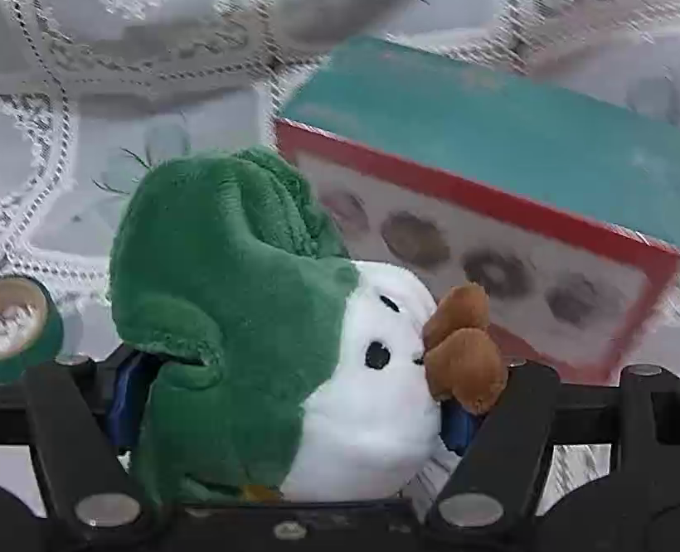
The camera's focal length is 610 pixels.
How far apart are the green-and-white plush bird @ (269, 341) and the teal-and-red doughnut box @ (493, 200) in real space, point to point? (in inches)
roughly 4.0 in
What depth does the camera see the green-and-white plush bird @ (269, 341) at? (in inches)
roughly 4.1 in
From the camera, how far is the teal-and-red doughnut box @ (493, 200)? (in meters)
roughly 0.180 m
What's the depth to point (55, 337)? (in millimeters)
roughly 238 mm
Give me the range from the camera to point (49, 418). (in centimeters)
roughly 7.5 cm
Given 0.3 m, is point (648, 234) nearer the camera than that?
yes
